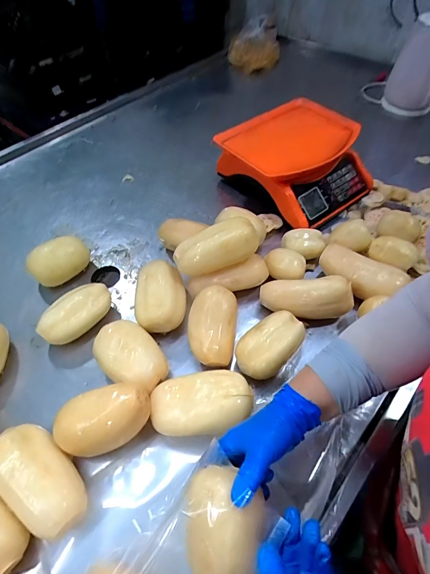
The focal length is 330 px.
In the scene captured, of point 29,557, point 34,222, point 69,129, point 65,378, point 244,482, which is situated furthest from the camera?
point 69,129

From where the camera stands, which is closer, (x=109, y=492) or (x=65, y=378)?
(x=109, y=492)

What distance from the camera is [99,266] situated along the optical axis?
0.703 meters

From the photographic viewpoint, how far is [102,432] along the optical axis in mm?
433

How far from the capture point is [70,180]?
0.849m

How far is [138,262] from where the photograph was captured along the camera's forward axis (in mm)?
687

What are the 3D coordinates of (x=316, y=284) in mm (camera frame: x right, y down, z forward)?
(168, -4, 550)

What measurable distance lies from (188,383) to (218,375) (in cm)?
4.4

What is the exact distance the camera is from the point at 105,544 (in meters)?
0.415

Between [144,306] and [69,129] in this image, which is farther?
[69,129]

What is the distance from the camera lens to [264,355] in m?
0.502

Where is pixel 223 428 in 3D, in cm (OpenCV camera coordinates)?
(1.1, 18.8, 44.5)

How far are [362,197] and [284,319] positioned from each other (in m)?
0.380

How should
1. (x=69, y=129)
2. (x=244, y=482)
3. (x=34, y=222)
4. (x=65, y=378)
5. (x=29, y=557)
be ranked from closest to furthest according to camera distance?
(x=244, y=482) → (x=29, y=557) → (x=65, y=378) → (x=34, y=222) → (x=69, y=129)

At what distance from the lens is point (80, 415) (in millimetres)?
436

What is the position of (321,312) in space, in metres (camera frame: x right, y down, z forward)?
(0.178, 0.043, 0.558)

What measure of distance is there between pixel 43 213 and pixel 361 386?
78.0 cm

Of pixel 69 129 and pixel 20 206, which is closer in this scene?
pixel 20 206

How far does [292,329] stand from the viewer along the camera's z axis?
52.2 cm

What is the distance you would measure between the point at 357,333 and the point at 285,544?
0.762ft

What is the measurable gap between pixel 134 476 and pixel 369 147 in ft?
3.330

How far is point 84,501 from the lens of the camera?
0.411 metres

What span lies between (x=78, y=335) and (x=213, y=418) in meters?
0.275
